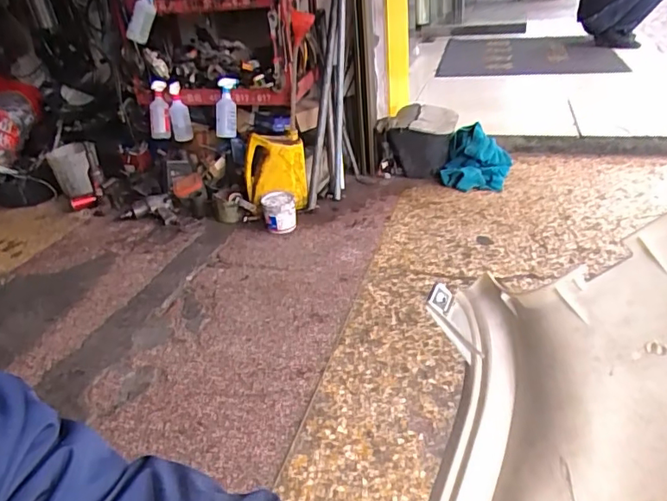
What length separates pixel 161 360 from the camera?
135.8 cm

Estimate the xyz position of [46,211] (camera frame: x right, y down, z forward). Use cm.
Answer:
(-121.7, -16.6, 226.7)

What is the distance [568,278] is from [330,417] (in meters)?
0.950

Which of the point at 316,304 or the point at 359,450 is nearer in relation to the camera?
the point at 359,450

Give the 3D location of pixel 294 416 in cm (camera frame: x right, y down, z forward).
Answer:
(-8.5, 35.8, 115.3)

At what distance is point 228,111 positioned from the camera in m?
2.014

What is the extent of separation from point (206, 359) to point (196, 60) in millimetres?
1315

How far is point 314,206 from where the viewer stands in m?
2.128

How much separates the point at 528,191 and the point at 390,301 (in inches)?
38.56

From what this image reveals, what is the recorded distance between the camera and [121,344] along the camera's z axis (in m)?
1.394

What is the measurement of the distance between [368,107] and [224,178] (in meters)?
0.750

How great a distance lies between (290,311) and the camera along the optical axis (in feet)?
4.898

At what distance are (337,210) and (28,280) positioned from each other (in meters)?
1.115

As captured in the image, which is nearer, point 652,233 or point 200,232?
point 652,233

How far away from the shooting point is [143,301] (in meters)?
1.587

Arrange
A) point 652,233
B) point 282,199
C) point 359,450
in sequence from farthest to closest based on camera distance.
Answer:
1. point 282,199
2. point 359,450
3. point 652,233

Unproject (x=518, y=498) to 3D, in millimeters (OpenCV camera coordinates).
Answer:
(100, 134, 289)

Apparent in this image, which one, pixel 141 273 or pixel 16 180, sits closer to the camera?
pixel 141 273

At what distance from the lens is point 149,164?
7.569ft

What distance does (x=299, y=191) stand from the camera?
2039 millimetres

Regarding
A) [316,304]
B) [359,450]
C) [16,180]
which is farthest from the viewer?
[16,180]

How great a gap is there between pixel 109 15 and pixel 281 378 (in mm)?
1688

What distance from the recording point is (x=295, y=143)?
1956 mm
